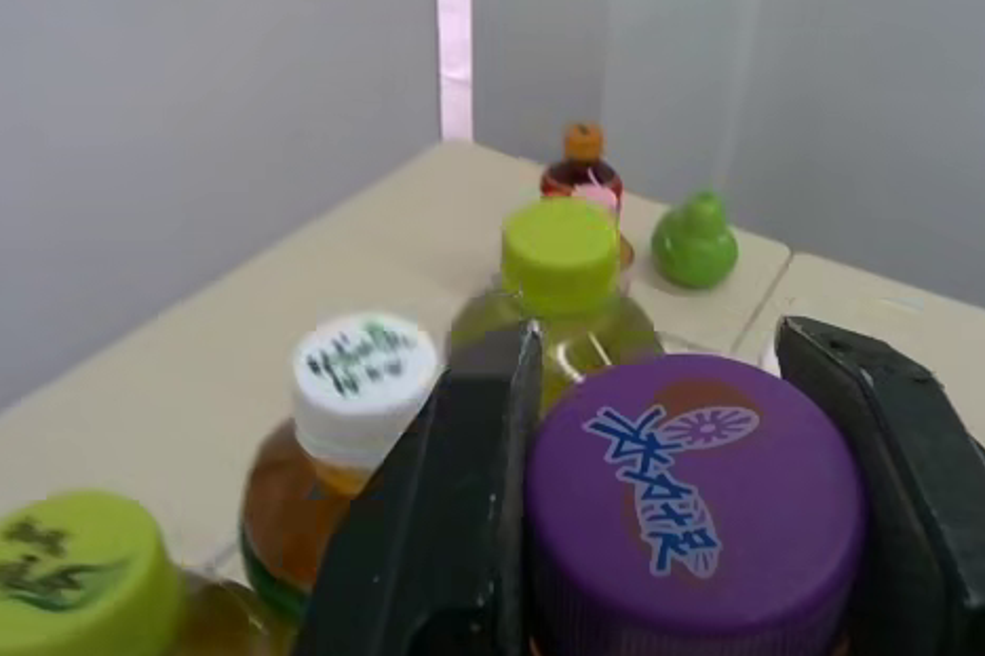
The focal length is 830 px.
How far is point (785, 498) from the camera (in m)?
0.070
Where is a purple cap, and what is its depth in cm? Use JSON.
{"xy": [697, 494], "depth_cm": 7.1}
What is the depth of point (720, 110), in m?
0.963
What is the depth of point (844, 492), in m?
0.070
